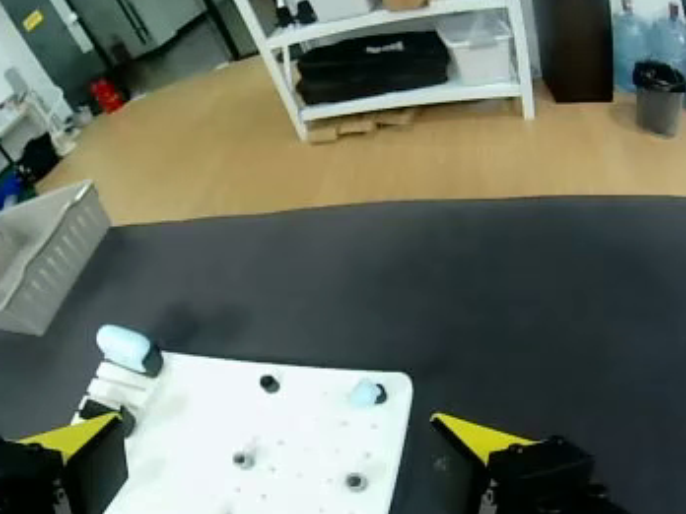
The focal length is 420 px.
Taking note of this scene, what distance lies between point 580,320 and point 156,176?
8.391ft

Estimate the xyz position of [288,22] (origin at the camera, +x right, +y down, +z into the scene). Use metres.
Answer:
(-0.223, -1.100, 1.720)

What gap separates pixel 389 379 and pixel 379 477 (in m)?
0.069

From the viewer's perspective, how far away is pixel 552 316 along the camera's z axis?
0.901ft

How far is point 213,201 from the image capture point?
1956 millimetres

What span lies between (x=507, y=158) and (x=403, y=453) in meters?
1.573

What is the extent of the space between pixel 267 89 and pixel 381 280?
9.139ft

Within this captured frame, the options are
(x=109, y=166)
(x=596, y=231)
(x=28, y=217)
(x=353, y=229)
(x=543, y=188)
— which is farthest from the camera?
(x=109, y=166)

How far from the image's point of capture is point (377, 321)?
31.7 centimetres

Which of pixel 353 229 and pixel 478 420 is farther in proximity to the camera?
pixel 353 229

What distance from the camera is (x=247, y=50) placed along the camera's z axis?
3.488m

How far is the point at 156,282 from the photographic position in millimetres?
431

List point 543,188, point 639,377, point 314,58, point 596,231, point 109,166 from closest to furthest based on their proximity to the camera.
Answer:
point 639,377
point 596,231
point 543,188
point 314,58
point 109,166

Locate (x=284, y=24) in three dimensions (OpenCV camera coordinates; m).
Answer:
(-0.242, -1.093, 1.726)

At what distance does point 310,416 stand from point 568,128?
5.930ft

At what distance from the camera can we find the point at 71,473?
0.062 metres

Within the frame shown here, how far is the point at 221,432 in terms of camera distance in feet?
0.914

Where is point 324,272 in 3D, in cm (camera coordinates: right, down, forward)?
(-1.6, 1.4, 36.9)

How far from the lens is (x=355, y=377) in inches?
11.23

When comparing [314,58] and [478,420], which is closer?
[478,420]

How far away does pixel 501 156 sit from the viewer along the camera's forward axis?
1.594 meters

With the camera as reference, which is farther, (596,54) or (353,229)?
(596,54)

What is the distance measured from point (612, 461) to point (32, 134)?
500.9 centimetres
